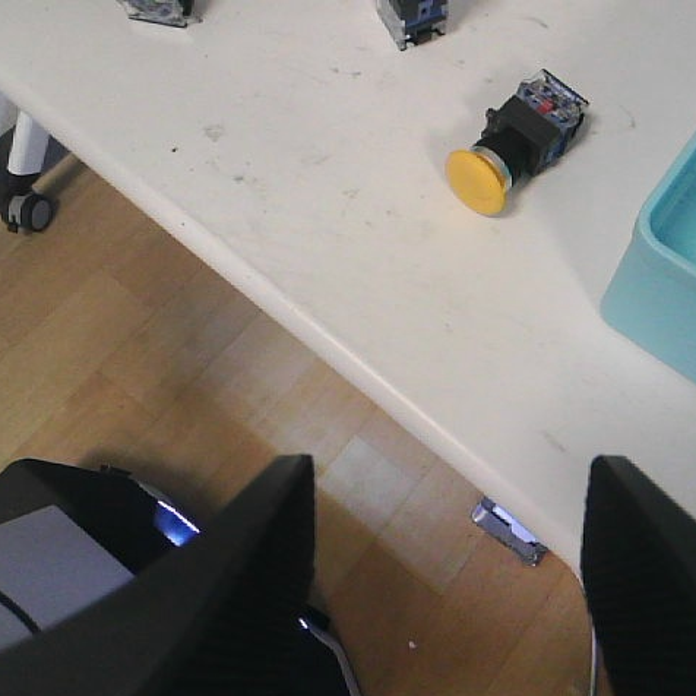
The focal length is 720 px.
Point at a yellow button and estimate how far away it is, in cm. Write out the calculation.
Pixel: (474, 176)
Edges: (450, 154), (502, 206)
Size in pixels = √((502 - 450)² + (206 - 154)²) = 74 px
Actual size ≈ 3.7 cm
Distance from the camera = focal length × actual size / size in pixels = 720 × 3.7 / 74 = 36.0 cm
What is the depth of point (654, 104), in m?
0.419
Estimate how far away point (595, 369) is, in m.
0.368
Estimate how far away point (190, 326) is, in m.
1.134
